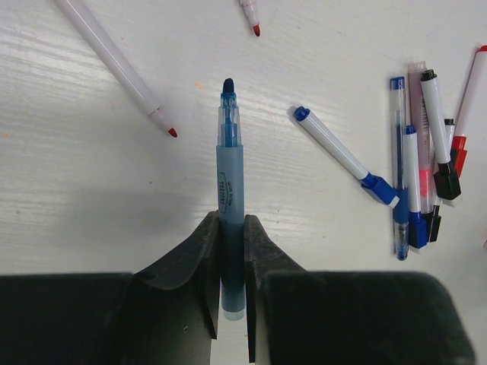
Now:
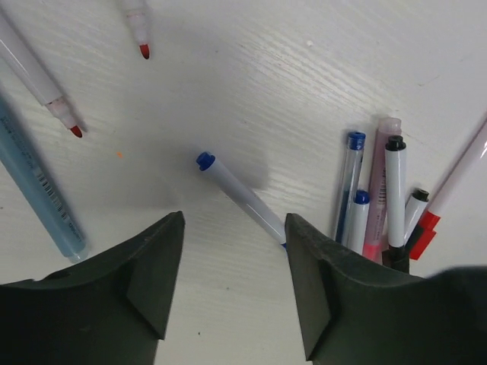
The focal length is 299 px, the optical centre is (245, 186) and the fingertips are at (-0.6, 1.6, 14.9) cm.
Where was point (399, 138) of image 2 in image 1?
[430, 71]
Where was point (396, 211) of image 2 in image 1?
[439, 131]
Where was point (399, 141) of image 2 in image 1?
[431, 72]
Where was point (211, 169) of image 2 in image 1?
[306, 120]
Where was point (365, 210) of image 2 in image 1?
[414, 138]
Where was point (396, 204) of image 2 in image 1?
[439, 125]
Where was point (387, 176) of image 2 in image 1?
[427, 103]
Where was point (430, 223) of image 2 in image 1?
[460, 144]
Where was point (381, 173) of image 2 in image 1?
[421, 104]
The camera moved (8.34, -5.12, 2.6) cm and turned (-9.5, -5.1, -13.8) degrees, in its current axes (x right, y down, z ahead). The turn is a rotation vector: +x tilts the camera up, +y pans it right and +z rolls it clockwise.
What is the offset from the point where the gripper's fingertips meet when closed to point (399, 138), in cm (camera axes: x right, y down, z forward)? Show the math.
Same point in image 1: (430, 71)
Lens distortion: small
Without the rotation = (430, 71) rotated by (9.5, 5.1, 13.8) degrees = (517, 59)
Parallax in x = 517 - 399 = 118 px
Pixels from centre = 517 - 245 = 272 px
Depth = (focal length * move right - pixels from centre * move ahead) / parallax = (299 * 8.34 - 272 * 2.6) / 118 = (2493.66 - 707.2) / 118 = 1786.46 / 118 = 15.1 cm
Right of the camera = (x - centre x) * depth / focal length = (399 - 245) * 15.1 / 299 = 7.8 cm
Down from the camera = (y - centre y) * depth / focal length = (138 - 186) * 15.1 / 299 = -2.4 cm
From the fingertips = (right, down, depth) - fingertips = (7.8, -2.4, 15.1) - (-0.6, 1.6, 14.9) = (8.4, -4.0, 0.2) cm
Between the fingers? no
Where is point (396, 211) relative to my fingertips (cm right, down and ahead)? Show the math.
Same point in image 1: (439, 131)
Lens distortion: small
Without the rotation = (439, 131) rotated by (9.5, 5.1, 13.8) degrees = (501, 130)
Parallax in x = 501 - 396 = 105 px
Pixels from centre = 501 - 245 = 256 px
Depth = (focal length * move right - pixels from centre * move ahead) / parallax = (299 * 8.34 - 256 * 2.6) / 105 = (2493.66 - 665.6) / 105 = 1828.06 / 105 = 17.4 cm
Right of the camera = (x - centre x) * depth / focal length = (396 - 245) * 17.4 / 299 = 8.8 cm
Down from the camera = (y - centre y) * depth / focal length = (211 - 186) * 17.4 / 299 = 1.5 cm
From the fingertips = (right, down, depth) - fingertips = (8.8, 1.5, 17.4) - (-0.6, 1.6, 14.9) = (9.4, -0.1, 2.5) cm
Between the fingers? no
